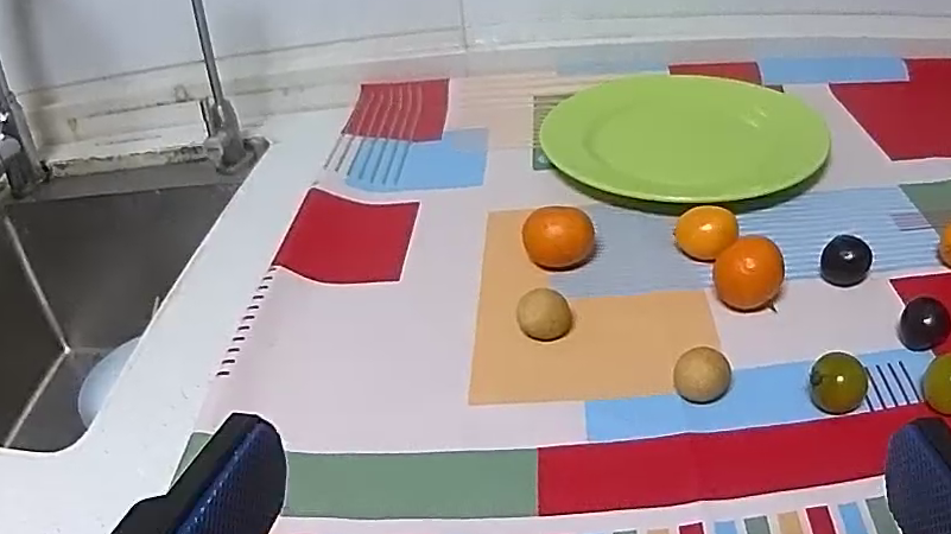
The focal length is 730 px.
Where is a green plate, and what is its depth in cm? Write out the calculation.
Position in the image: (663, 139)
Opposite edges: (539, 131), (829, 148)
Size in the image = √((829 - 539)² + (148 - 131)²) = 290 px
Actual size ≈ 21.7 cm
Distance = focal length × actual size / size in the image = 730 × 21.7 / 290 = 54.6 cm
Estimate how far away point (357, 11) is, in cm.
65.0
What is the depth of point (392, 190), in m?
0.524
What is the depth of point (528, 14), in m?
0.663
